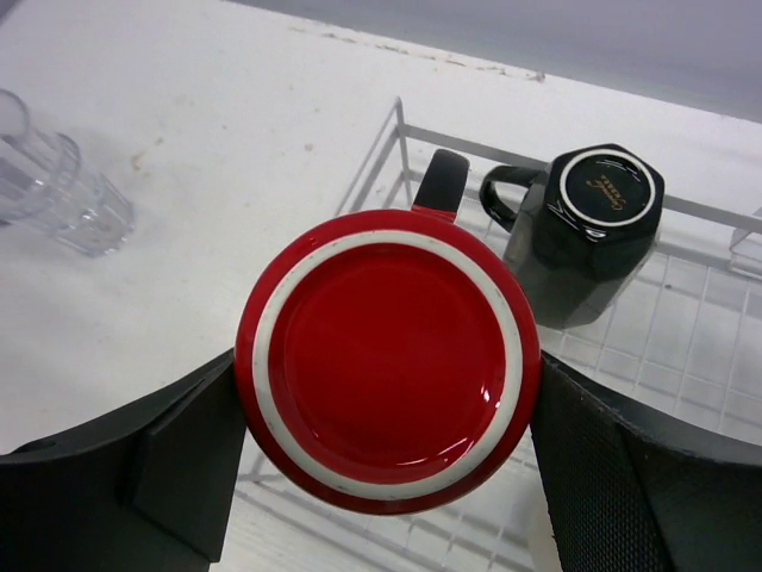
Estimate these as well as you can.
The red mug at column 387, row 359 has a width of 79 millimeters.
The real-world distance between the red mug at column 387, row 359 and the black-handled mug at column 589, row 227 is approximately 153 millimeters.
The camera is separated from the red mug at column 387, row 359 by 123 millimeters.
